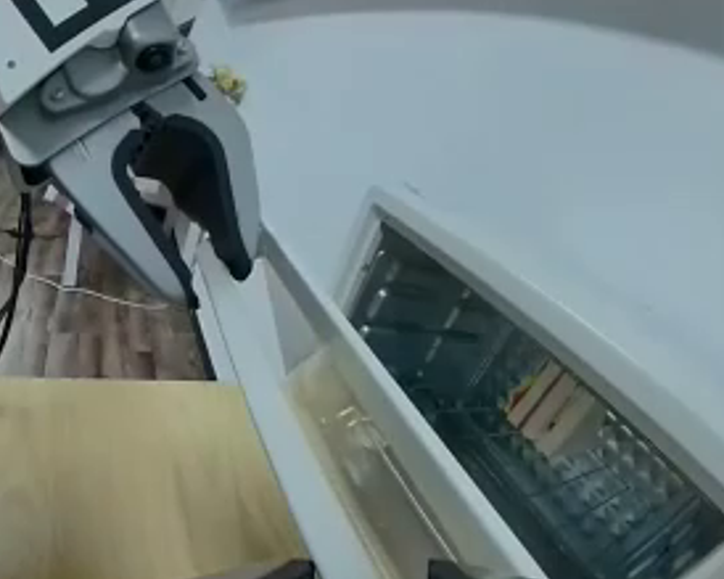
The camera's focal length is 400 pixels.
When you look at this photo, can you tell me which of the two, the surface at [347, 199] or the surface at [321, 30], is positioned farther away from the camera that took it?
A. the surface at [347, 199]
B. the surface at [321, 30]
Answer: B. the surface at [321, 30]
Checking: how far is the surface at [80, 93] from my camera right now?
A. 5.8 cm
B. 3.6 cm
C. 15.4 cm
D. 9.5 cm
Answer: C. 15.4 cm
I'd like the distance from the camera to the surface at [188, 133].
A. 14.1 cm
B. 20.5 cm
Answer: B. 20.5 cm
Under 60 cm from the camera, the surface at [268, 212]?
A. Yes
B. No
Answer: B. No
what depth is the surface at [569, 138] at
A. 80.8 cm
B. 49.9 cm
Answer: B. 49.9 cm
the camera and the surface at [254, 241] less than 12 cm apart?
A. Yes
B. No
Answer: B. No
